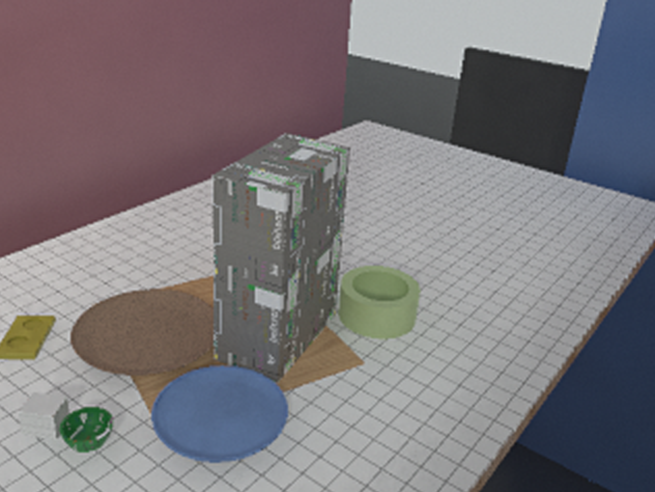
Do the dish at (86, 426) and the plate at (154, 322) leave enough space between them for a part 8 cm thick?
No.
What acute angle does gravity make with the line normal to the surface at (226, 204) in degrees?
90°.
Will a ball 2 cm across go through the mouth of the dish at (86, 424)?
Yes.
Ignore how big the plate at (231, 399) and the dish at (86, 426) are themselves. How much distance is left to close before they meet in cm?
4 cm.
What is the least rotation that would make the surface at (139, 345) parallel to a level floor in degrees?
0°.
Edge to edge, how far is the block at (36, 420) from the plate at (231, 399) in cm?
9 cm.
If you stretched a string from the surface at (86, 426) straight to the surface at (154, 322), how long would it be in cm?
19 cm.
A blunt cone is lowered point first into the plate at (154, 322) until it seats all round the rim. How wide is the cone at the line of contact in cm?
18 cm.
